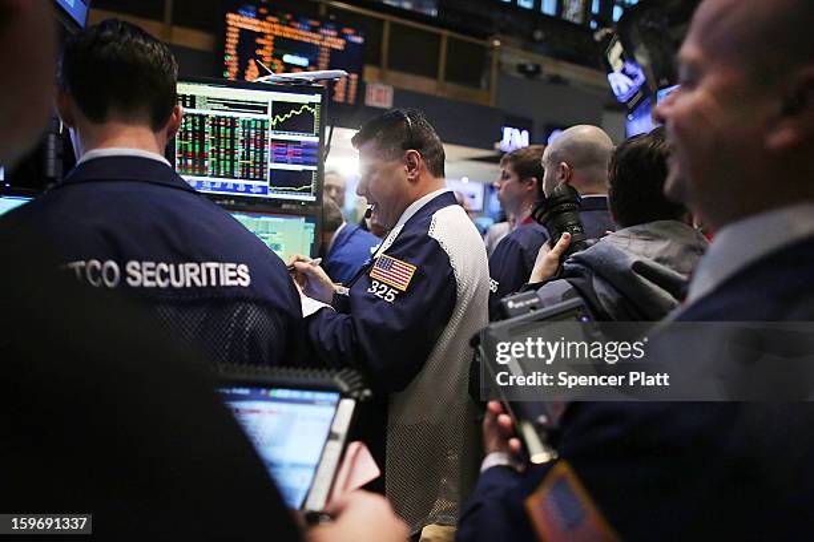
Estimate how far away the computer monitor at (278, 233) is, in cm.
218.2
